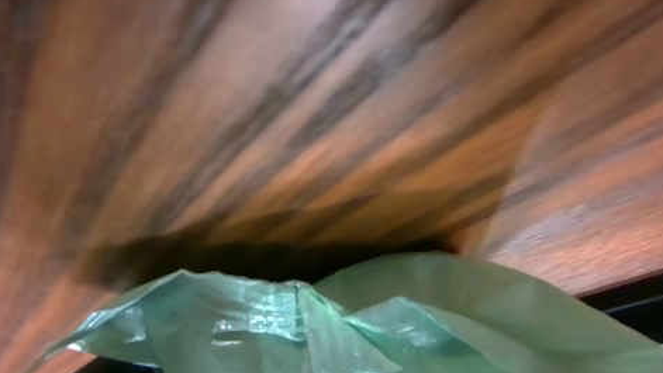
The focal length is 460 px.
**Camera distance of point (635, 149) in millimeters? A rough figure will do.**
56

**Estimate the distance that separates point (558, 179) and point (168, 140). I need it in millimeters. A rough figure will do.**
49

**Can you tell if point (168, 140) is closer to the camera than point (13, 272)? (yes/no)**
Yes

**At what distance from the camera does point (311, 230) appear in millimeters? A rough figure will do.**
65

**depth of point (558, 179)
I need it in millimeters. A rough figure will do.**
60

**Guess how far point (213, 232) is from the lens. I need it in millimeters. A rough figure will do.**
62

**What is the distance between the camera and point (366, 158) in millimeters? A rough figure will do.**
49

**How far would I have to move to get from point (213, 232) to point (311, 230) in a straight line in millimeters? A rough figure will do.**
13

